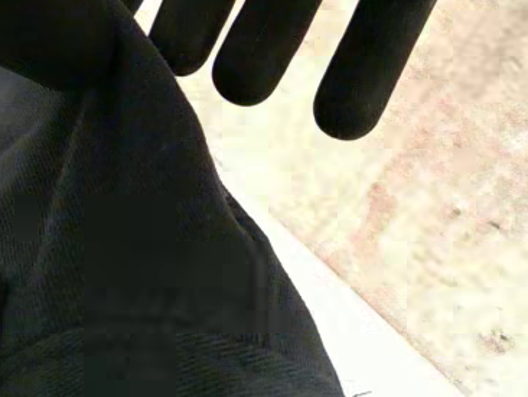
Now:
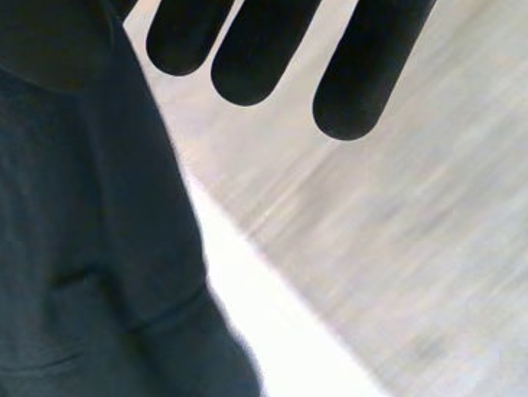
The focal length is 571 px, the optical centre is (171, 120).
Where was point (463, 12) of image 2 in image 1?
[505, 22]
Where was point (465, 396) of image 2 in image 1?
out of view
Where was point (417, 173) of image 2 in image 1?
[474, 179]
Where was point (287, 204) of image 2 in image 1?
[353, 213]
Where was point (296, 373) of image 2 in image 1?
[377, 375]
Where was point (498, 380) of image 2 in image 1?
out of view
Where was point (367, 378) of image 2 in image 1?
[444, 368]
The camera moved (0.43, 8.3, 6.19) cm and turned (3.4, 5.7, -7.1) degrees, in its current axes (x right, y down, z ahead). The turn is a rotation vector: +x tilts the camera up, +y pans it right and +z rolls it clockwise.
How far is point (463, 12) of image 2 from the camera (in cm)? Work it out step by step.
Match in image 1: (505, 22)
Lens distortion: small
With the camera's turn undone = (505, 22) rotated by (-3.4, -5.7, 7.1) degrees = (438, 97)
Parallax in y = 97 − 12 = 85 px
Pixels from centre = 97 − 120 = -23 px
Depth = (focal length × move down − pixels from centre × move ahead) / parallax = (571 × 8.3 − (-23) × 6.19) / 85 = (4739.3 − (-142.37)) / 85 = 4881.67 / 85 = 57.4 cm
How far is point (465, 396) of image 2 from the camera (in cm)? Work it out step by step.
Match in image 1: out of view, so can't triangulate
Depth by eye ≈ 52.5 cm
